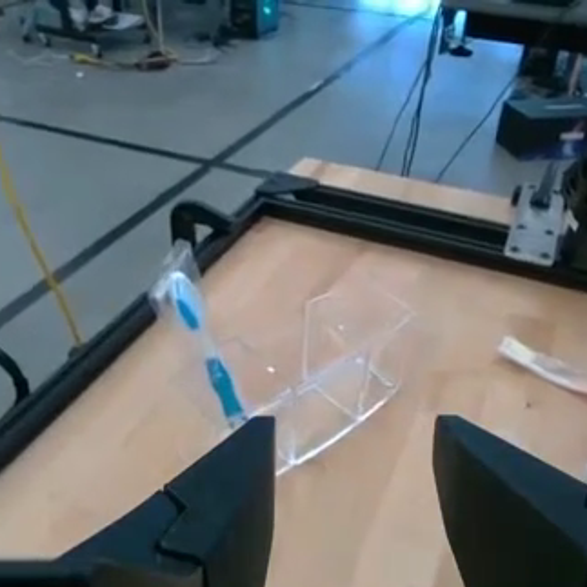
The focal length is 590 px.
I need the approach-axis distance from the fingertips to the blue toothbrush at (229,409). 26.8 cm.
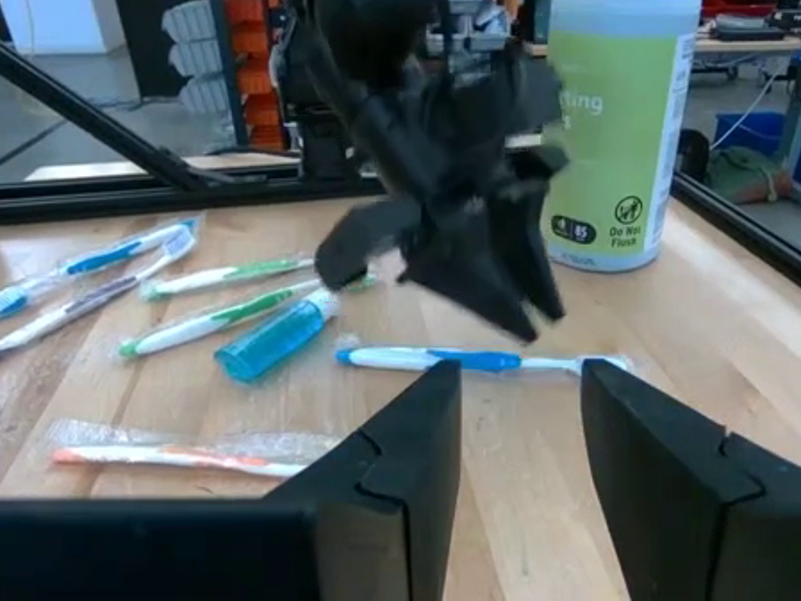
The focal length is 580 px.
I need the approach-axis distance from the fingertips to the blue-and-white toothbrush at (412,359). 23.9 cm.
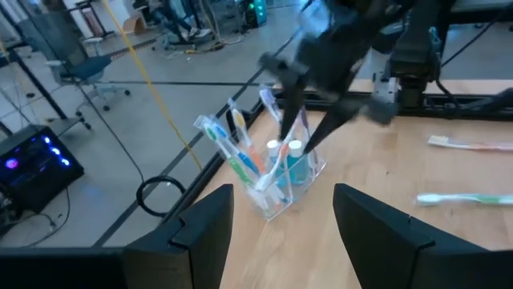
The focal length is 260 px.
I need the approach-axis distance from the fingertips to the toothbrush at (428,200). 25.7 cm.
